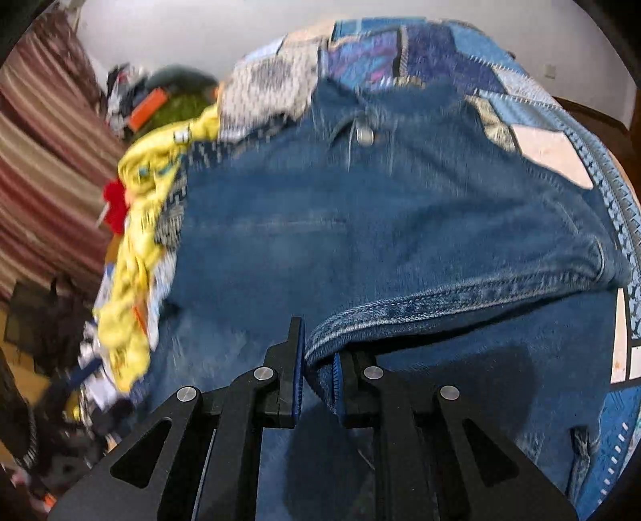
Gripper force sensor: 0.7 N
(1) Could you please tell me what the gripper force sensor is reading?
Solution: The gripper force sensor is reading 0.7 N.
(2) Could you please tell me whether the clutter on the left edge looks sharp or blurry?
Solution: It looks somewhat blurry.
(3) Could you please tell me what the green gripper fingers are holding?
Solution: The gripper fingers are actually black, and they are at the edge of a piece of blue denim.
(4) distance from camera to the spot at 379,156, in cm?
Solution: 20.2 cm.
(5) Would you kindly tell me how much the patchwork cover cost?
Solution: Sorry, the photo can't show that.
